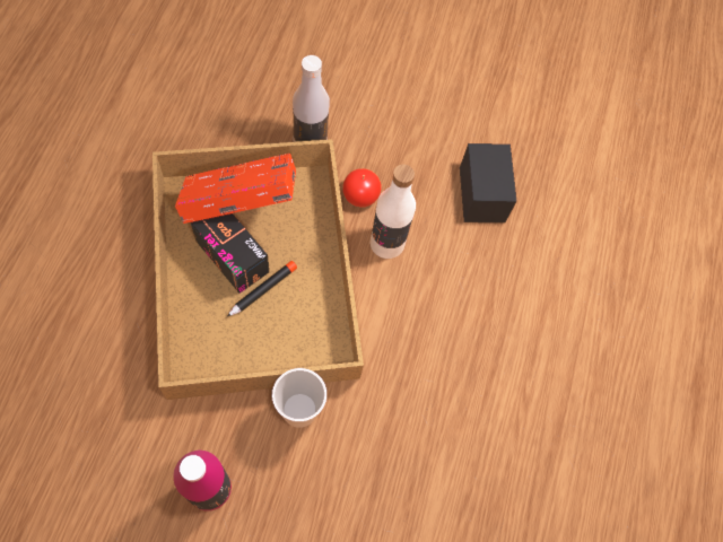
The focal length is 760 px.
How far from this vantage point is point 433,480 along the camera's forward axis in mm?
1145

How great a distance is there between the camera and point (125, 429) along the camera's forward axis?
114.2 centimetres

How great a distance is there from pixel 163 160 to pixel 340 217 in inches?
12.43

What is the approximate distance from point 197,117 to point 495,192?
0.553m

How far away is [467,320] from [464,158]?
0.940ft

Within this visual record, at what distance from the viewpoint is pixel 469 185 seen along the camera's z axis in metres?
1.283

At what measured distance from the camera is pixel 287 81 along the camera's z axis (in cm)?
141.8

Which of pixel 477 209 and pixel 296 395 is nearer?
pixel 296 395

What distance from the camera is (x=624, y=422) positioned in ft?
3.944

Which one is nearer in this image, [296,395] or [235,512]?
[235,512]

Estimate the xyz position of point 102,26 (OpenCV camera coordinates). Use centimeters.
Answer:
(-49.2, -46.4, 143.8)

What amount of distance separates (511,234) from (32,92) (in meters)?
0.896

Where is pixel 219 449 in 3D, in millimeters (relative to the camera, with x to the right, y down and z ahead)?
(-213, 270, 1140)

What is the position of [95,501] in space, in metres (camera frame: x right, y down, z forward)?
(-0.386, 0.335, 1.098)

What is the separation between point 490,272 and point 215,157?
1.663 feet

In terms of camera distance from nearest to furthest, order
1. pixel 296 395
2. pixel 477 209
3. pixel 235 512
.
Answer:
pixel 235 512 < pixel 296 395 < pixel 477 209

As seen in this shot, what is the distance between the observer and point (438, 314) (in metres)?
1.253

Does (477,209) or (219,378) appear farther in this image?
(477,209)

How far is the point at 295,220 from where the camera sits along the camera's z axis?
130.0 cm

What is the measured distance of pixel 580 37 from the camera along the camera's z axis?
1512mm

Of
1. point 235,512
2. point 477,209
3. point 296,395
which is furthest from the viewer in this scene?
point 477,209

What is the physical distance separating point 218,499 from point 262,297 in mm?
336

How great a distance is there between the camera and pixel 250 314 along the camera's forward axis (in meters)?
1.226
